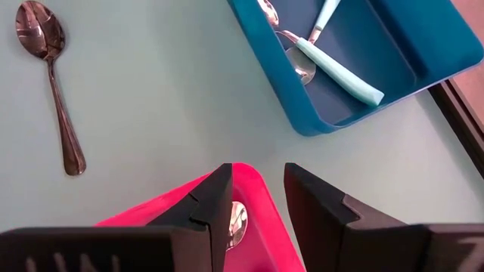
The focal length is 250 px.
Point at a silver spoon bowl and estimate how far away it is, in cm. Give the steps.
Pixel: (237, 219)
Edge pixels: (235, 246), (241, 202)
Size in pixels = sqrt((241 - 235)^2 + (246 - 202)^2) = 44 px
Real size: about 3.8 cm
Depth = focal length * real size / size in pixels = 250 * 3.8 / 44 = 21.6 cm
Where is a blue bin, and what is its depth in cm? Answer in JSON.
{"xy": [423, 68], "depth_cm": 28.2}
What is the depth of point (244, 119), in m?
0.252
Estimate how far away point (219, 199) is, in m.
0.072
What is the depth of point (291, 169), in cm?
9.9
